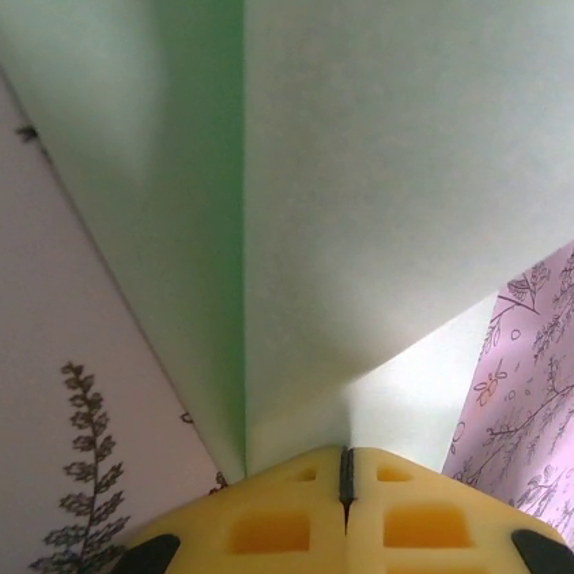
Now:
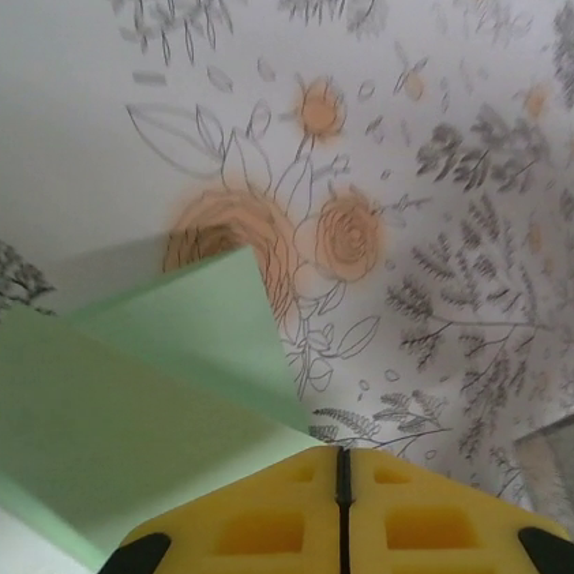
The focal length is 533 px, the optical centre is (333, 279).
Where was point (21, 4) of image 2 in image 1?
out of view
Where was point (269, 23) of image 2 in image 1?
out of view
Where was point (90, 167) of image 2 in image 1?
out of view
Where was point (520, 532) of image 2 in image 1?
on the gripper
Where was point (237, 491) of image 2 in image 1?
on the gripper
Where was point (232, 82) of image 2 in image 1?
out of view
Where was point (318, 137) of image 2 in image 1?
out of view
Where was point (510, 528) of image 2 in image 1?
on the gripper
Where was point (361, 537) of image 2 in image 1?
on the gripper
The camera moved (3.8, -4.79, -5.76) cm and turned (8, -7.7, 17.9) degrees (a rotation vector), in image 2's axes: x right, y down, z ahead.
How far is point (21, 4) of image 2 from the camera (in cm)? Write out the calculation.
Match in image 1: out of view, so can't triangulate
Estimated depth ≈ 10.5 cm
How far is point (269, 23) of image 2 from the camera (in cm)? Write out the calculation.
Match in image 1: out of view, so can't triangulate
Estimated depth ≈ 14.6 cm
